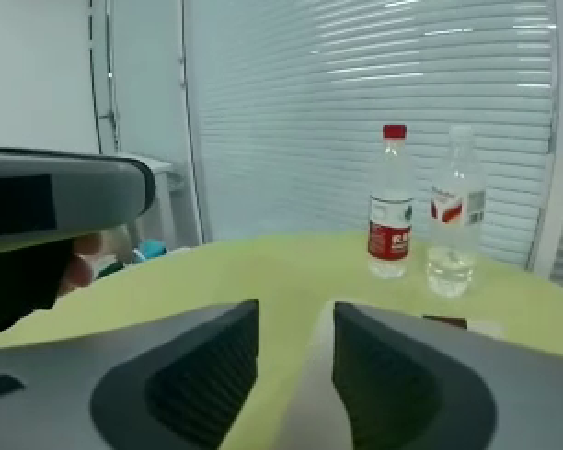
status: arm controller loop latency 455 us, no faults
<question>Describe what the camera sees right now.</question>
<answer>Two clear plastic bottles with labels stand on a yellow-green table in front of white blinds. The gripper's dark ridged fingers are at the bottom of the view. On the left, part of a hand is visible by a grey and black object.</answer>
<question>What's the distance to the red-capped bottle at pixel 392,201 from the camera position (mm)? A rough figure will do.</question>
<answer>363 mm</answer>
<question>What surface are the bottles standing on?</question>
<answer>They're on a yellow-green tabletop.</answer>
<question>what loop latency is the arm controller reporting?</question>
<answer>The arm controller reports a loop latency of 455 us.</answer>
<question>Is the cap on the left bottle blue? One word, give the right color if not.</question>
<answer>Red</answer>
